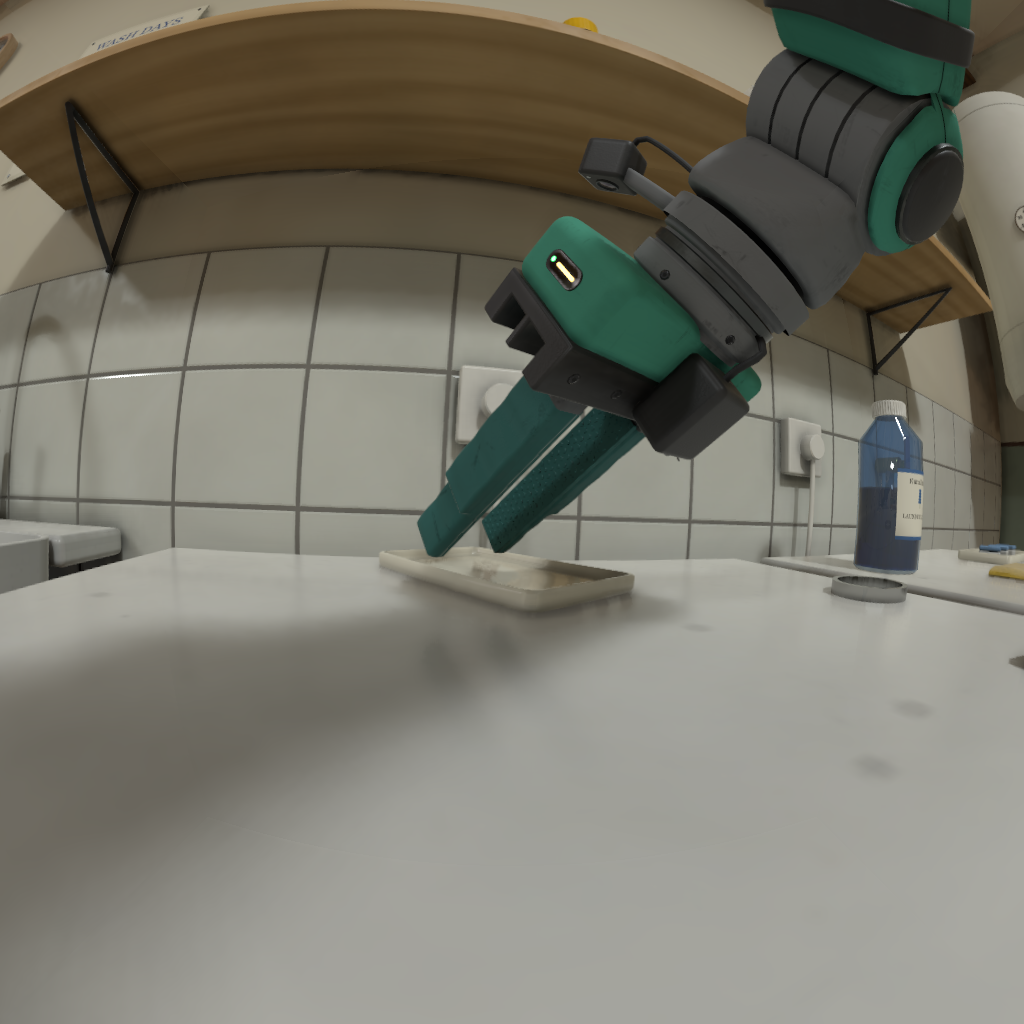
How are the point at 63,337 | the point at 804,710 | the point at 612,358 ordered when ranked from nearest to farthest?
1. the point at 804,710
2. the point at 612,358
3. the point at 63,337

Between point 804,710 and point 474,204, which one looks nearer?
point 804,710

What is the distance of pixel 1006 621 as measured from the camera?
0.147 meters

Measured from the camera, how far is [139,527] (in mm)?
378

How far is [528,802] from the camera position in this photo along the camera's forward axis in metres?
0.074

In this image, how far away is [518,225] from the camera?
18.36 inches

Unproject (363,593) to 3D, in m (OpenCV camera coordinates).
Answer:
(-0.084, 0.046, 0.244)

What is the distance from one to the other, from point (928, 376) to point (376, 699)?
1.215m

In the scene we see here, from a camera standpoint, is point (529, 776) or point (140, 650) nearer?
point (529, 776)

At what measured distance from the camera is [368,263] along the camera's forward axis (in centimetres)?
42.5

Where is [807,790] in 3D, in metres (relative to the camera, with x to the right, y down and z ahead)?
(0.062, 0.058, 0.067)

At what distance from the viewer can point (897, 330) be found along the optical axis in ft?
2.097

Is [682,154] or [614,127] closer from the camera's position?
[614,127]

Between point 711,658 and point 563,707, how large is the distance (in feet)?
0.238

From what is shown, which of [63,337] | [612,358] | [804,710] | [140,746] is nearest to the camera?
[140,746]

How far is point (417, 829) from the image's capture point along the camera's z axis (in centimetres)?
6.4

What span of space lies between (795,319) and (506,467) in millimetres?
131

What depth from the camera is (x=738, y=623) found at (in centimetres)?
20.3

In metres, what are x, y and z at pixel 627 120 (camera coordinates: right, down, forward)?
(0.117, -0.396, 0.324)

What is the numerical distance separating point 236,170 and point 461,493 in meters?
0.537

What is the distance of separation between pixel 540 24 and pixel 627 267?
0.349m

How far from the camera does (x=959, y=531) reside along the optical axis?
746mm

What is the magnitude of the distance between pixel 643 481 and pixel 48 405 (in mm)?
753
